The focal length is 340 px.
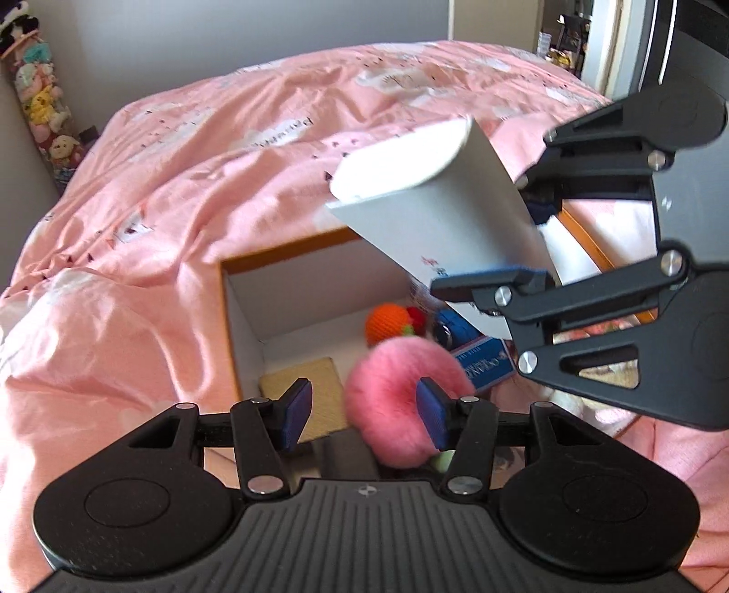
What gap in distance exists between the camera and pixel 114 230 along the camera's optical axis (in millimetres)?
405

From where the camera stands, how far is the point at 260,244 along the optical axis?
1.151 ft

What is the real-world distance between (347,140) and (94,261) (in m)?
0.416

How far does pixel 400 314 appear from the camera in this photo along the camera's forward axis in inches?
11.52

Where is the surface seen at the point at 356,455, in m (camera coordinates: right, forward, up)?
(-0.005, 0.188, -0.090)

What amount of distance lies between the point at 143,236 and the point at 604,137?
472 millimetres

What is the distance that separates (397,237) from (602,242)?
27.2 cm

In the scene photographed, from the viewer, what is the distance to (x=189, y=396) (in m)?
0.240

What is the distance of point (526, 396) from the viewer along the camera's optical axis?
0.246 meters

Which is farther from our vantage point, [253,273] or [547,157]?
[253,273]

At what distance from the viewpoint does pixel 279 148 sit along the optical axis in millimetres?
448

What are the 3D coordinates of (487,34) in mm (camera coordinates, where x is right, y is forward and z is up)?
(809, 1629, 1801)

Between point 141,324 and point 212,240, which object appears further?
point 212,240

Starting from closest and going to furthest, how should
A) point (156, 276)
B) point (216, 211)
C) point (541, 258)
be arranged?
point (541, 258) < point (156, 276) < point (216, 211)

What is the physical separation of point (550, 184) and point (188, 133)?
0.661m

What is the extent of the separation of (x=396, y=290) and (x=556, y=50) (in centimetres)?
458.3

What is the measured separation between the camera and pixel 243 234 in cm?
35.3

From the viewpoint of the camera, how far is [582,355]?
0.084 m

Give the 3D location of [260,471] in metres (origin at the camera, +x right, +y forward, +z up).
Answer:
(-0.023, 0.065, -0.036)

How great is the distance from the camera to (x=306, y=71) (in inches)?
24.69

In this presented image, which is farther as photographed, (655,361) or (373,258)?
(373,258)

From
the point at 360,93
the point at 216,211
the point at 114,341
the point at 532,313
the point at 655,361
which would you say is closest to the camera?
the point at 655,361

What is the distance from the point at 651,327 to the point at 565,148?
89 millimetres
